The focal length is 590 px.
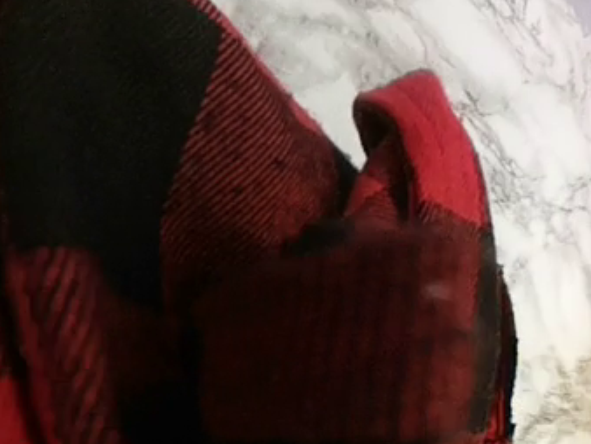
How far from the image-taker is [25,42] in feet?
0.242

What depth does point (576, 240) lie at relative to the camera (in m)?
0.426

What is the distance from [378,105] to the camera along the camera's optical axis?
10.9cm

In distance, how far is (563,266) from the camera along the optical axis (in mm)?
398

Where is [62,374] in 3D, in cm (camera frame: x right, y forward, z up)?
(-2.9, 6.6, -1.8)

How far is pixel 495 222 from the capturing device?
1.041ft

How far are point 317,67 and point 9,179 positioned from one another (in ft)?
0.548

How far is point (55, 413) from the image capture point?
0.213ft

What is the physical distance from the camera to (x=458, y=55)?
0.309 metres

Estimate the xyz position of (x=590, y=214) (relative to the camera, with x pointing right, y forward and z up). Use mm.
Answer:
(250, 462, 13)

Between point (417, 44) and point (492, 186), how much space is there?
92mm

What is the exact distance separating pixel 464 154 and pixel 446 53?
8.28 inches

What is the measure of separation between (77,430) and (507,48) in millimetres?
373

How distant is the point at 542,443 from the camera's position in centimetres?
35.5

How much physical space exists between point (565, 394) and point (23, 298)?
1.357 ft

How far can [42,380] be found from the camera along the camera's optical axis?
0.216 feet

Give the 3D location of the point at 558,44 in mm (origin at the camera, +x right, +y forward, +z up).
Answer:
(223, 457, 154)
